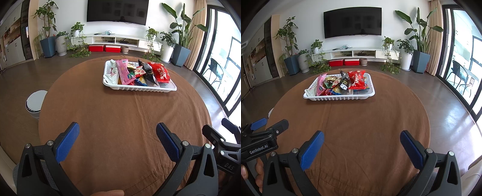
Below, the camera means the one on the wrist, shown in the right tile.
<question>At what distance from the camera does the black packet at (344, 81) appear?</question>
<answer>Close to 0.342 metres.</answer>
<question>Give me the direct distance from the round brown table at (358, 120) to the low TV shelf at (355, 52).</question>
<answer>Roughly 1.969 metres in a straight line.</answer>
<question>Could you estimate how far pixel (352, 135) is from the camera?</question>
<answer>It's 0.222 metres away.</answer>
<question>what is distance of the red bag at (357, 79) to the camera</question>
<answer>Estimated at 0.338 metres.</answer>
<question>How far back from the lens is pixel (380, 66)?</question>
<answer>Maybe 1.853 metres.</answer>
<question>As seen in the photo, which lies farther from the camera: the white ribbed tray at (339, 98) or the low TV shelf at (355, 52)?</question>
<answer>That would be the low TV shelf.</answer>
